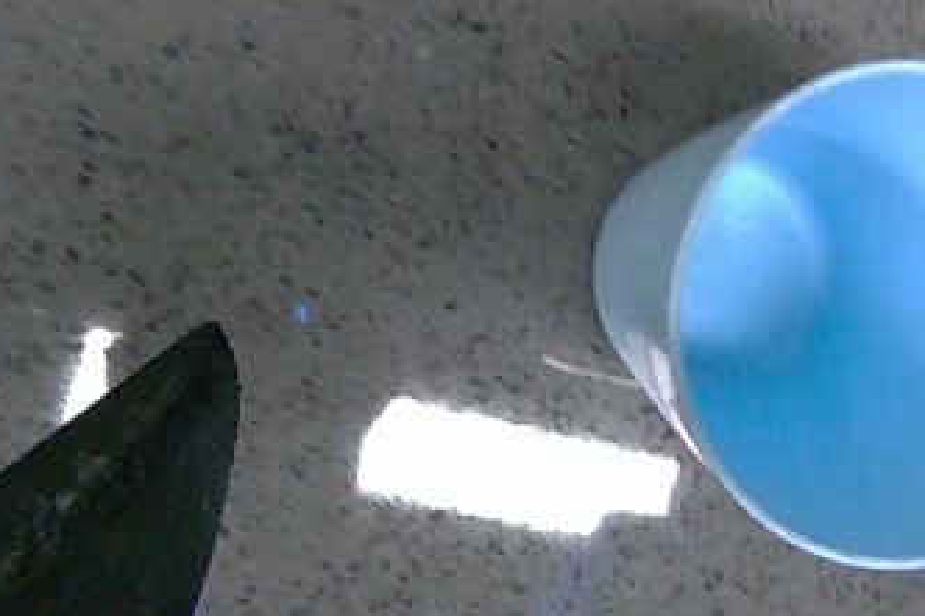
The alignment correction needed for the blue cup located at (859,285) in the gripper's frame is 0.05 m right and 0.07 m down.
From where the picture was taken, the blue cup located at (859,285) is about 0.24 m away.
